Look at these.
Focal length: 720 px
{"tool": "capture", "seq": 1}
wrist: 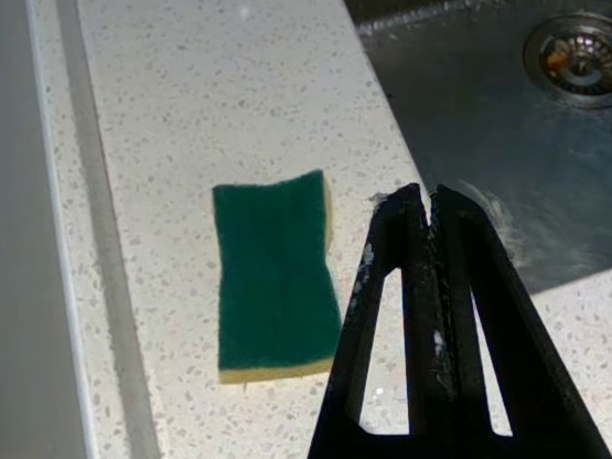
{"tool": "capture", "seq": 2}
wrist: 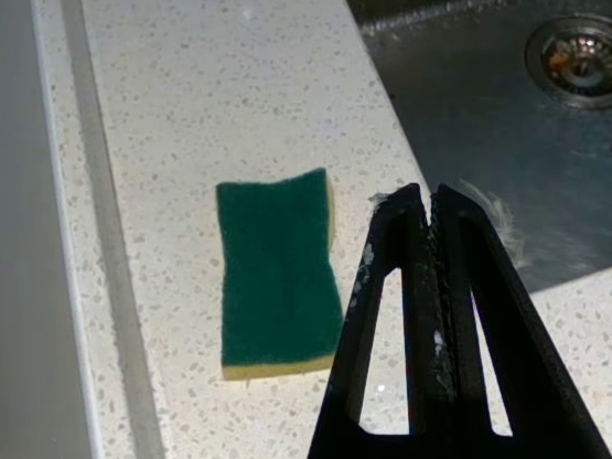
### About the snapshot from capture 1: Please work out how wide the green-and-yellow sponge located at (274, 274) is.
5.3 cm

